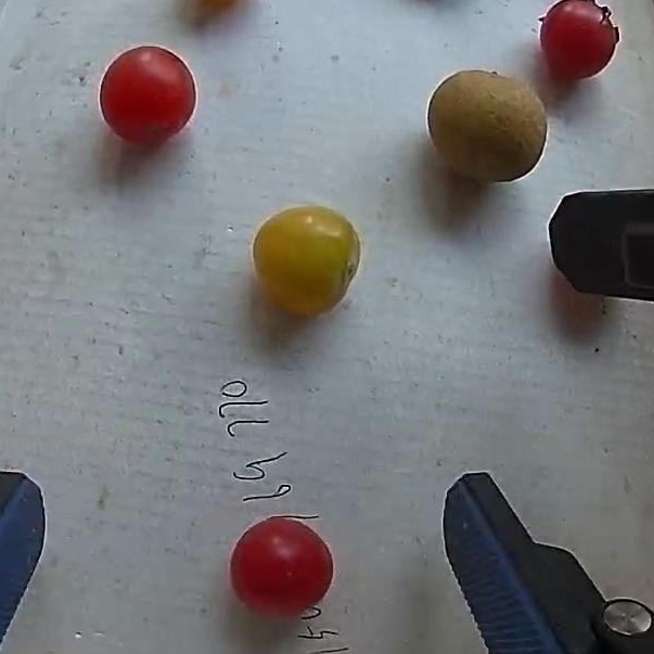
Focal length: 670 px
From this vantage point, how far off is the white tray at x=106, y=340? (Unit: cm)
Roughly 14.5 centimeters
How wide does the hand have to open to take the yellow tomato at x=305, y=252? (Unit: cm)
Roughly 2.1 centimeters
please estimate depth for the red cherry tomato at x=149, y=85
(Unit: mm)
Roughly 141 millimeters
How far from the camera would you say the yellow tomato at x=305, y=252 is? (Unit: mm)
Roughly 131 millimeters
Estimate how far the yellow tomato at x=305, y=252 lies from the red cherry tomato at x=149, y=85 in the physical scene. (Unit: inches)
Roughly 2.0 inches
